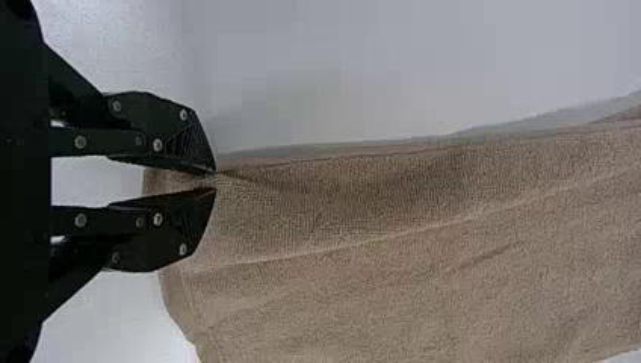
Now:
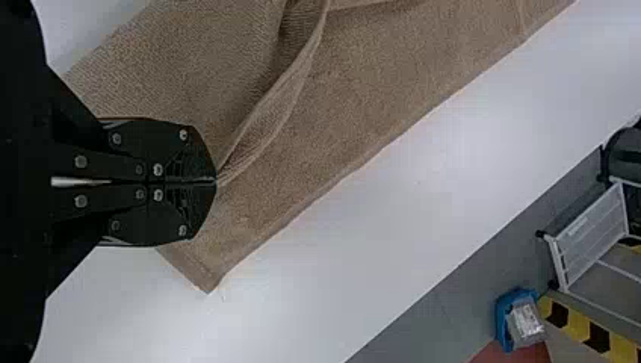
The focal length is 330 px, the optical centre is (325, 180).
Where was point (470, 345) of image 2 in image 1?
out of view
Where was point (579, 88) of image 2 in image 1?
out of view
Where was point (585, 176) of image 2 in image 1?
out of view
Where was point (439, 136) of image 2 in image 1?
out of view
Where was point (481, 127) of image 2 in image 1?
out of view
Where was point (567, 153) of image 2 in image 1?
out of view
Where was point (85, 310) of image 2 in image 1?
out of view
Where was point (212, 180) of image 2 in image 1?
on the gripper
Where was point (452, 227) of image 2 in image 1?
out of view
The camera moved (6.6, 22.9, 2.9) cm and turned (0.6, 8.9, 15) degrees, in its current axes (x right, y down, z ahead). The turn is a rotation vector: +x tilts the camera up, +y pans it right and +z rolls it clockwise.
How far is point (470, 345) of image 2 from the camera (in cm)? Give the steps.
Match in image 1: out of view, so can't triangulate
Depth ≈ 172.9 cm
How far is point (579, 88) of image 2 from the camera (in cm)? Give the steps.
Match in image 1: out of view, so can't triangulate
Depth ≈ 38.4 cm
